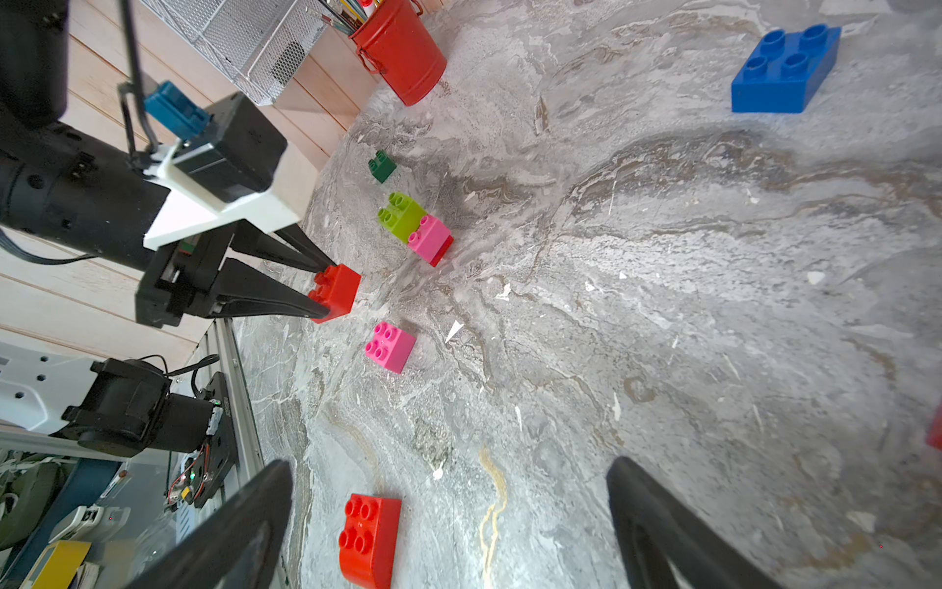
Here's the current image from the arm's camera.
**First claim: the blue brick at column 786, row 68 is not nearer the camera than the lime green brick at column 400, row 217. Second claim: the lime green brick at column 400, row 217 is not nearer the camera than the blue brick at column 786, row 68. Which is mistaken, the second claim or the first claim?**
the first claim

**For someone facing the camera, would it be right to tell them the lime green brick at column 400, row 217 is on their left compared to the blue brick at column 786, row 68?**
no

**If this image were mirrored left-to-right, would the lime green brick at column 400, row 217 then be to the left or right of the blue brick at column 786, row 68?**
right

